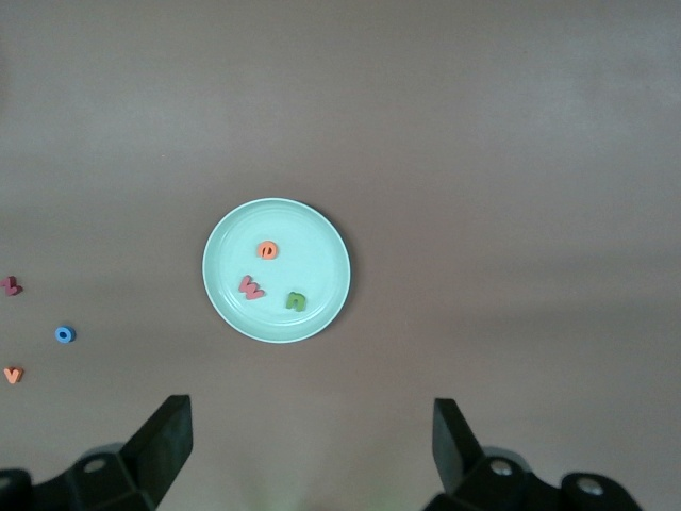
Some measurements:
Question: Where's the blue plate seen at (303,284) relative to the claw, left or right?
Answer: left

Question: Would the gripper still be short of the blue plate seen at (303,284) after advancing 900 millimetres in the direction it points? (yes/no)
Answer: No.

